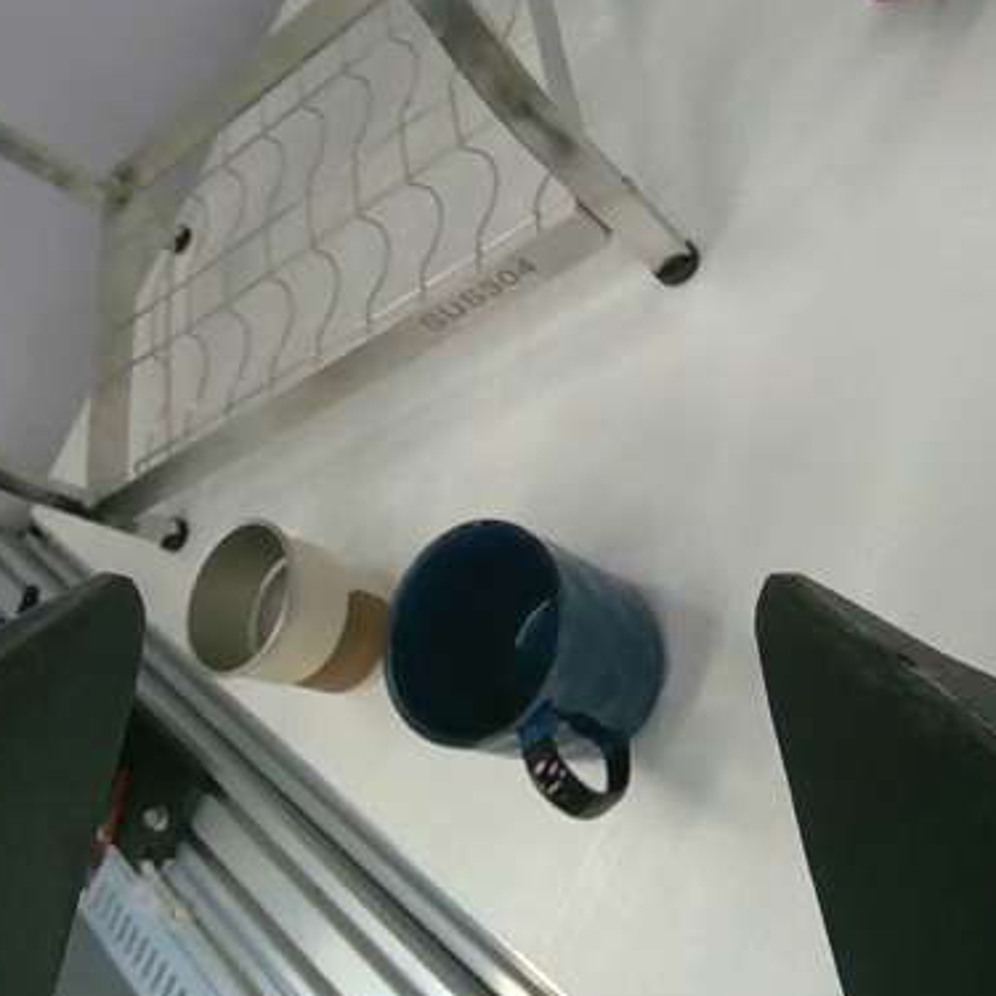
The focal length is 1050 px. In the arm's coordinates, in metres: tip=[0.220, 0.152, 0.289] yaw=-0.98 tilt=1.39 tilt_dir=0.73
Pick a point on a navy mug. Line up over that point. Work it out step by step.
Navy mug: pixel (516, 641)
Spot straight below the gripper: (960, 806)
Offset right in the picture ≈ -0.173 m
Offset up in the picture ≈ 0.086 m
Picture right, in the arm's axes = (cos(yaw), sin(yaw)) = (cos(-0.98), sin(-0.98)) = (0.557, -0.830)
Picture up, in the arm's axes = (-sin(yaw), cos(yaw)) = (0.830, 0.557)
Move = offset right × picture right + offset up × picture up = -0.173 × (0.557, -0.830) + 0.086 × (0.830, 0.557) = (-0.025, 0.191) m
Goal = tip + move = (0.220, 0.152) + (-0.025, 0.191) = (0.195, 0.343) m
Length of the move = √((-0.025)² + 0.191²) = 0.193 m
Lined up before the move (within 0.02 m)? 0.193 ≥ 0.02, so no
